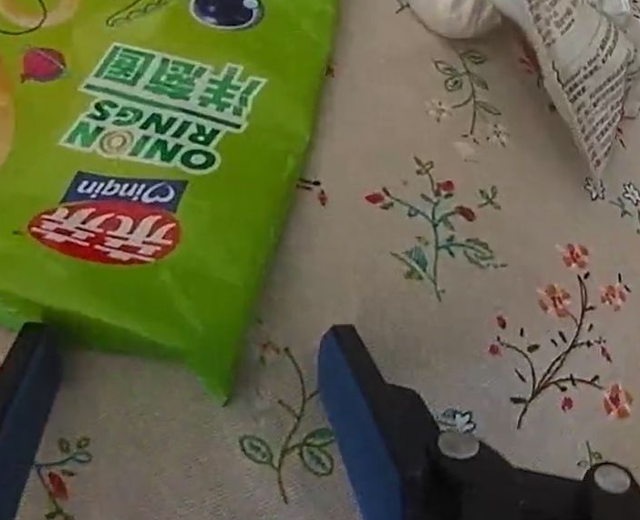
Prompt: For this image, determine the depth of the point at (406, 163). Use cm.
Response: 16.0

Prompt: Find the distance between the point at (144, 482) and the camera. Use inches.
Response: 4.3

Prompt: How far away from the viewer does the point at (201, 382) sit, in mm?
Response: 120

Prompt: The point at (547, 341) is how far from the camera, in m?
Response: 0.144

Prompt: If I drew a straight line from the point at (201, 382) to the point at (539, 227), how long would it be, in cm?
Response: 10.6

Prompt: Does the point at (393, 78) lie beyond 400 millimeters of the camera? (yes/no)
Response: no

